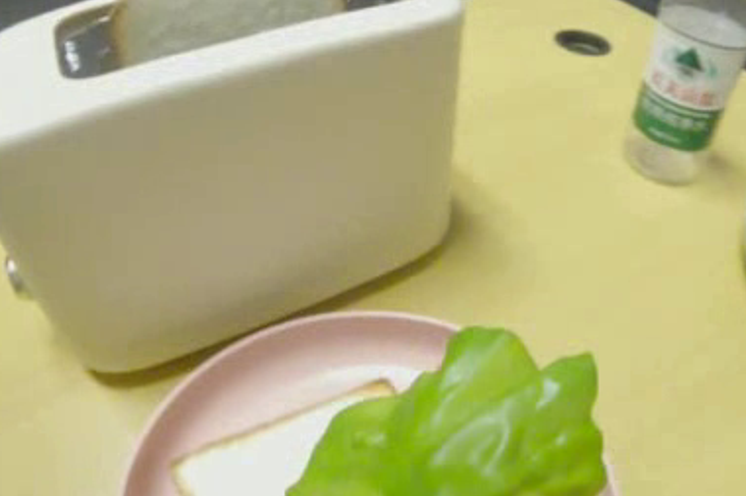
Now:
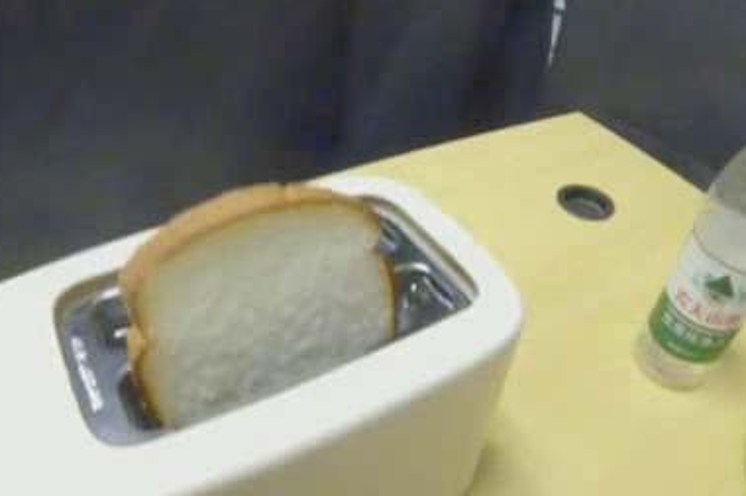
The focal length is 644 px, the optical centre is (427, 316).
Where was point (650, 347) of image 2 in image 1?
[637, 143]
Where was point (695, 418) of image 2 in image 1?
[687, 210]
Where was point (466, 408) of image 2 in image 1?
[414, 97]
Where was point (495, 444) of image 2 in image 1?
[470, 208]
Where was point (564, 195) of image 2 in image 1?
[562, 37]
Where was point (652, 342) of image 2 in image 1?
[638, 135]
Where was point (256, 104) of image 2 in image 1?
out of view
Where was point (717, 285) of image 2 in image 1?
[686, 59]
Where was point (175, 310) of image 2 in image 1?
out of view
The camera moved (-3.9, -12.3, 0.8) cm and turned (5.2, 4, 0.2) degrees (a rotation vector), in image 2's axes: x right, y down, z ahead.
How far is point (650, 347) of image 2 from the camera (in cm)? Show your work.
Same point in image 1: (637, 143)
Lens distortion: too large to triangulate
Estimated depth ≈ 41.4 cm
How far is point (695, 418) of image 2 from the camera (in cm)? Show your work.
Same point in image 1: (687, 210)
Lens distortion: too large to triangulate
Estimated depth ≈ 41.0 cm
